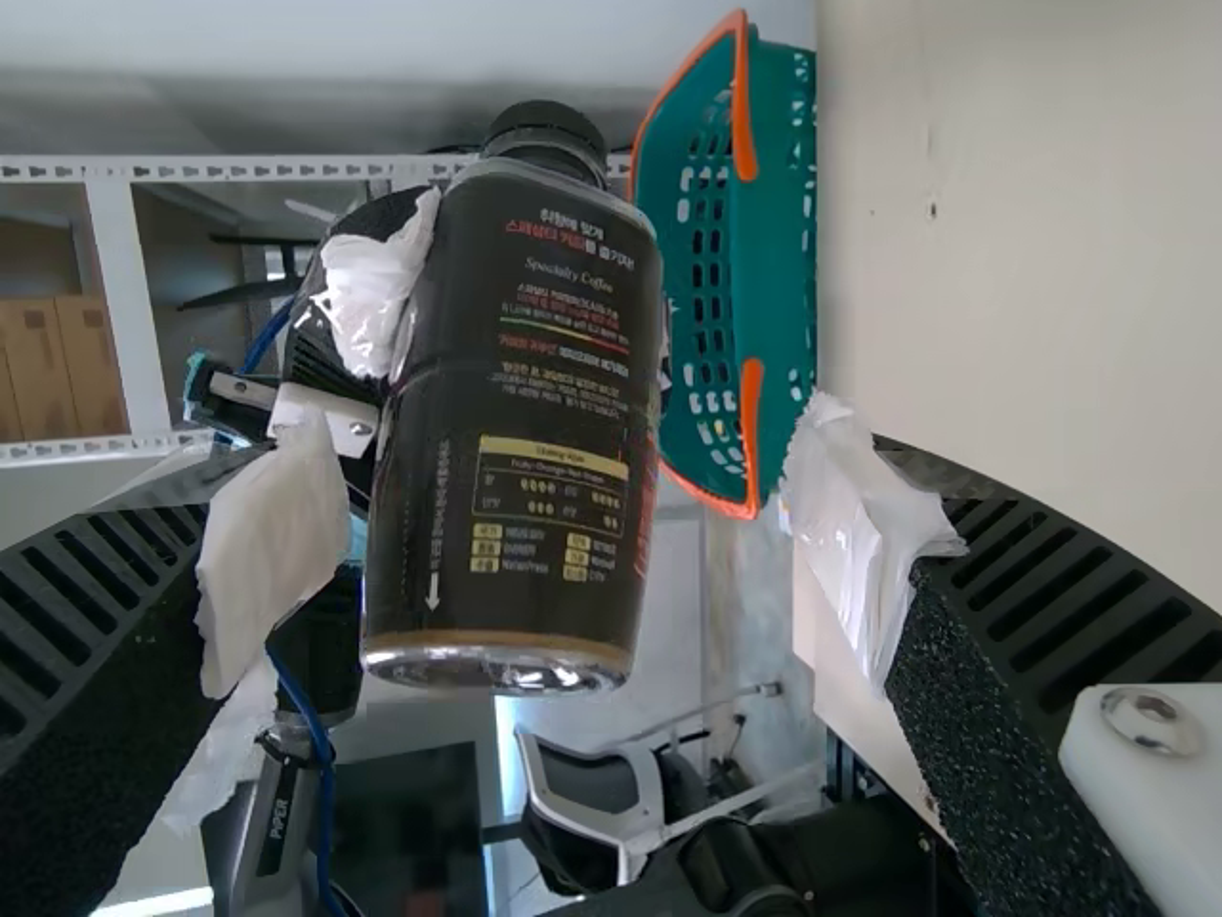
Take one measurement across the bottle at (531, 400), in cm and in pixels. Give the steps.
Actual span ≈ 6.4 cm
Edges: (392, 384), (657, 415)
Span in the image = √((657 − 392)² + (415 − 384)²) = 267 px
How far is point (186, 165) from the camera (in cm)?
101.0
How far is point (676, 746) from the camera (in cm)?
237.7
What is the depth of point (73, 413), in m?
1.067
